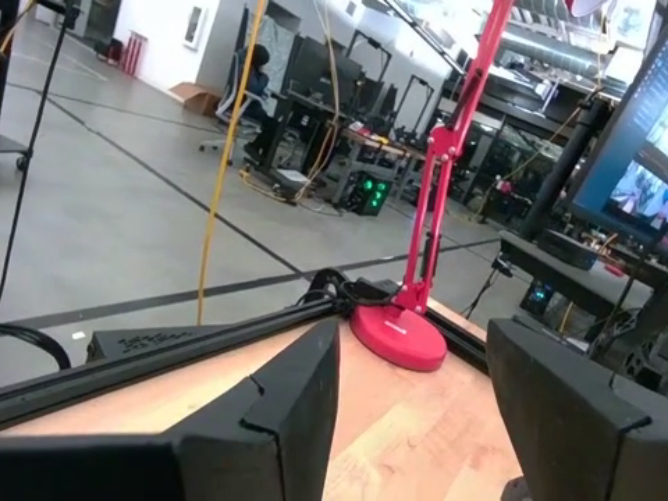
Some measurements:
Looking at this photo, what's the depth of point (507, 304)? Roughly is fine.
Around 3.6 m.
In this picture, how far from the camera is point (256, 78)? Roughly is fine.
4.7 m from the camera.
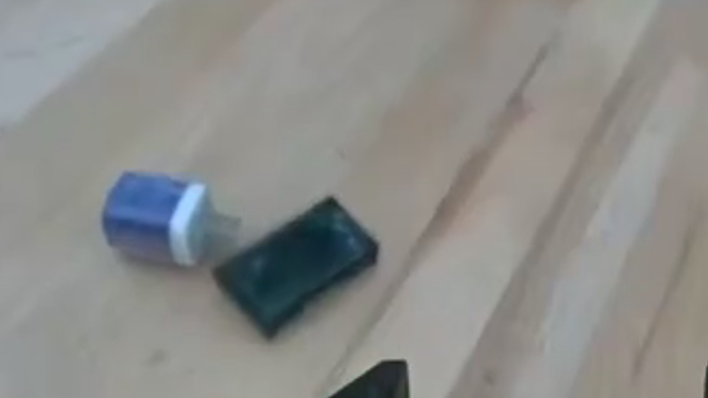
Looking at this photo, what's the depth of point (369, 138)? Roughly is fine.
Around 0.4 m.
In this picture, how far from the camera is point (515, 246)? Roughly is fine.
0.3 m from the camera.
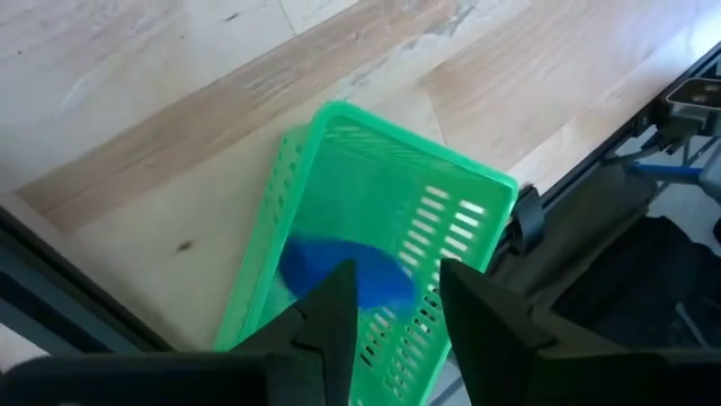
Looking at this photo, what's the depth of point (414, 61)? Roughly is fine.
Around 0.2 m.
In this picture, how far from the camera is point (617, 55)? Roughly is fine.
0.3 m from the camera.
